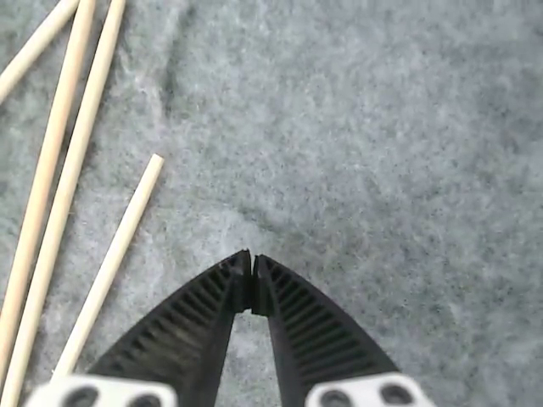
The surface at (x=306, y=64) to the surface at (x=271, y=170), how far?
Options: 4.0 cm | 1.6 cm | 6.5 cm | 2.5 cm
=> 4.0 cm
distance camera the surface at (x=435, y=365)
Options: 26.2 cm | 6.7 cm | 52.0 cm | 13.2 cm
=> 13.2 cm
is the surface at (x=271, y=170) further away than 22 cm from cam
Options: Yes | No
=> No
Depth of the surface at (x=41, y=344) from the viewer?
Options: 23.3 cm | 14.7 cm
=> 14.7 cm
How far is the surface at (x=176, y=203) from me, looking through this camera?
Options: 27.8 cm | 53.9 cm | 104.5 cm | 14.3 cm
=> 14.3 cm
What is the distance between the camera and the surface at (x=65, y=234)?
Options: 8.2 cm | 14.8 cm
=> 14.8 cm
